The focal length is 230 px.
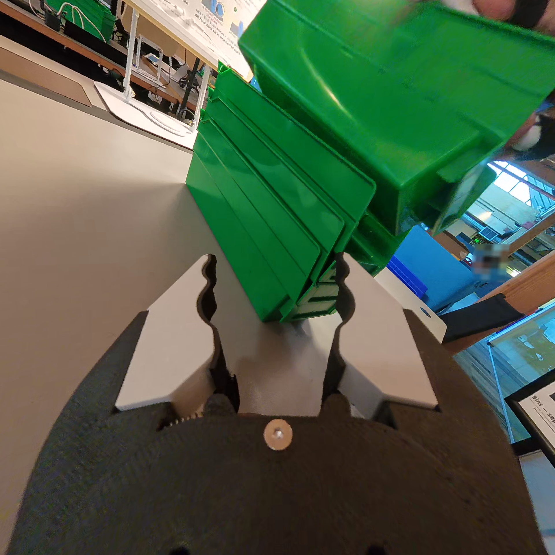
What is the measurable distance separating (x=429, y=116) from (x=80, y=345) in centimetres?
25.3

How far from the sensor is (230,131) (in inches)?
10.10

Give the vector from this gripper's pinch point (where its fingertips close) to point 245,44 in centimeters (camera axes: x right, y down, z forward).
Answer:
(-3.2, -21.7, 8.1)

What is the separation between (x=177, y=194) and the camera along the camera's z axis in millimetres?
323

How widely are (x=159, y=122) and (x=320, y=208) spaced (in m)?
0.478

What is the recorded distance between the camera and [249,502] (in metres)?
0.041

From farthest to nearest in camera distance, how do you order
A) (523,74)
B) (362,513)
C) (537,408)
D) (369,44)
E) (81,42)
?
(81,42)
(537,408)
(369,44)
(523,74)
(362,513)

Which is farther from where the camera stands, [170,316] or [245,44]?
[245,44]

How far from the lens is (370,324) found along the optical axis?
0.083 m

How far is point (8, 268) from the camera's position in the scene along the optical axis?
5.59 inches

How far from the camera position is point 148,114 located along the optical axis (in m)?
0.468

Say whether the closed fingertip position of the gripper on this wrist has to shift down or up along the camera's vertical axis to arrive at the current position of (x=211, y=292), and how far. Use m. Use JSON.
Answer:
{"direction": "down", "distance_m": 0.023}

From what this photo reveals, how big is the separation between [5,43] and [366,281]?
0.623 meters

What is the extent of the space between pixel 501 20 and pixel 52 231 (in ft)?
1.152

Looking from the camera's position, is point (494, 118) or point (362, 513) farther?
point (494, 118)

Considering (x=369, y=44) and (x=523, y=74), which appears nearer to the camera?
(x=523, y=74)

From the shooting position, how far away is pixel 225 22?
18.44 inches

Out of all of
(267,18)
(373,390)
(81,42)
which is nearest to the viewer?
(373,390)

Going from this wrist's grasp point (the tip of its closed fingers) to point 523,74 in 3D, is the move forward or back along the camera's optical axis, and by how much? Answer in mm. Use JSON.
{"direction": "back", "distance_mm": 23}

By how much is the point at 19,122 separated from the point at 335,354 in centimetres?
38.1

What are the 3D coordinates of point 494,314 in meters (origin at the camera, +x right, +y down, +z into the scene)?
(1.049, 0.179, 1.124)

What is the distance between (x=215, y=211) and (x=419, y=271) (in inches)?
34.70

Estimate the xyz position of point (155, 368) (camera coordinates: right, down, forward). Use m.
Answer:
(-0.036, 0.027, 0.068)

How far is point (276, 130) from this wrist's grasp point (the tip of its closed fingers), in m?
0.126

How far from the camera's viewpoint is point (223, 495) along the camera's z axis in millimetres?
42

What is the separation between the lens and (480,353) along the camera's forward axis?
4.230m

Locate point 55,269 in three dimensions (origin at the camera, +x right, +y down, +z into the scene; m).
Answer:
(-0.150, -0.005, 0.157)
